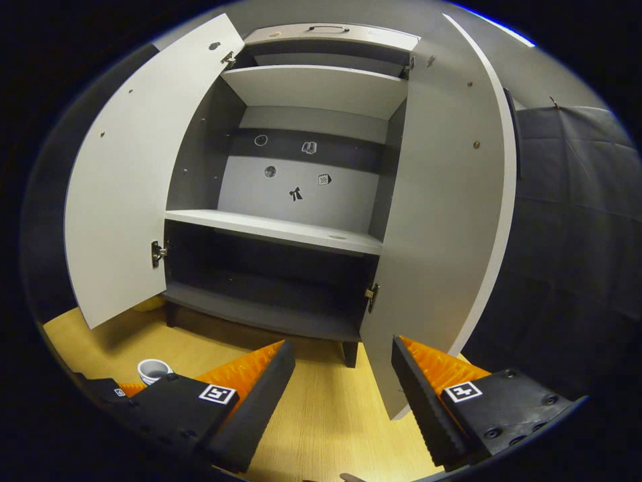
How far do you reckon the cabinet shelves at (x=271, y=227) is from the spot at (x=502, y=211), in meters? Answer in JSON.
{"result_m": 0.375}
How far do you reckon the spot at (x=390, y=381) is from the spot at (x=249, y=183), in meters? Answer in JSON.
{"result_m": 0.663}
How far do you reckon the spot at (x=450, y=280) is from the spot at (x=477, y=174), in meters? Answer in JSON.
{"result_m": 0.110}
How far do you reckon the spot at (x=223, y=329) is from the spot at (x=170, y=267), in meters? Answer in JSON.
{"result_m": 0.240}
From the camera's point of view, is the spot at (x=502, y=211) more than 0.18m away? Answer in JSON.
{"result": false}
What is the depth separation between the spot at (x=477, y=174) and the cabinet shelves at (x=271, y=227), the farther of the two, in meters? Answer in JSON.
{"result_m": 0.273}
am i right that the spot at (x=390, y=381) is further from camera than the spot at (x=170, y=267)
Answer in JSON.
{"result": false}
